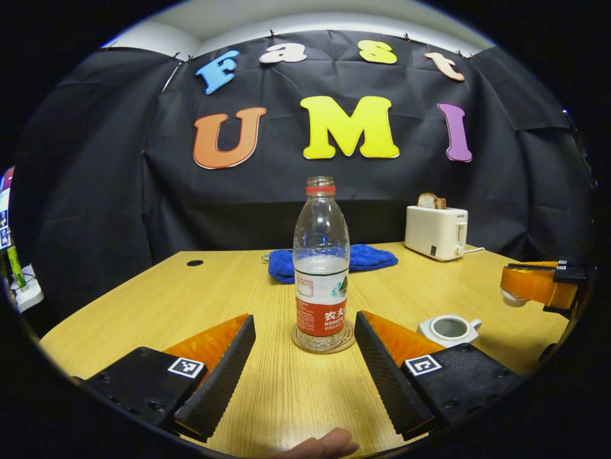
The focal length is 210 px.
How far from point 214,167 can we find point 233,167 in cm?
7.5

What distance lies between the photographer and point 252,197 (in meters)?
0.653

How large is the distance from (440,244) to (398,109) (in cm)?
62.7

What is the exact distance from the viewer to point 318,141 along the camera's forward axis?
0.643 m

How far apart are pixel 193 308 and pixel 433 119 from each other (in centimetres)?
106.4

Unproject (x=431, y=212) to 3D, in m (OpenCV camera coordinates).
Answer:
(0.379, -0.059, 0.520)

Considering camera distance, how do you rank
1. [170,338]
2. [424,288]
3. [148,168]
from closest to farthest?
1. [170,338]
2. [424,288]
3. [148,168]

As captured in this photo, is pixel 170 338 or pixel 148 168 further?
pixel 148 168

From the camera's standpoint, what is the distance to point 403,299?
1.043 ft

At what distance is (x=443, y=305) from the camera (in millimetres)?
270

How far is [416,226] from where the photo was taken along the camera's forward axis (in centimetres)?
59.5

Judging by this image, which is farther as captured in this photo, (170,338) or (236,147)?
(236,147)

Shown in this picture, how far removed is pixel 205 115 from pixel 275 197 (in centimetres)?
50.8

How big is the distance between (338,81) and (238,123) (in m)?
0.456

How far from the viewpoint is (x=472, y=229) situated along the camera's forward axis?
0.589 metres

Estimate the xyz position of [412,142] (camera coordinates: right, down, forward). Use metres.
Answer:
(0.418, -0.389, 0.642)

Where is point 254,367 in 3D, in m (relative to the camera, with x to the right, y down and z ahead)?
(-0.060, 0.182, 0.178)

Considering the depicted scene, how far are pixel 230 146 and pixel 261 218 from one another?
323 millimetres

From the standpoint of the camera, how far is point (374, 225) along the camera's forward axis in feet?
2.314

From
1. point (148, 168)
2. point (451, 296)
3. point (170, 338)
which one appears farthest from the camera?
point (148, 168)

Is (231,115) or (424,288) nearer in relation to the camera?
(424,288)

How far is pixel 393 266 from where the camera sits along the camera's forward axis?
0.491 meters

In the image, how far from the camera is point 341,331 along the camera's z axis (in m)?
0.224
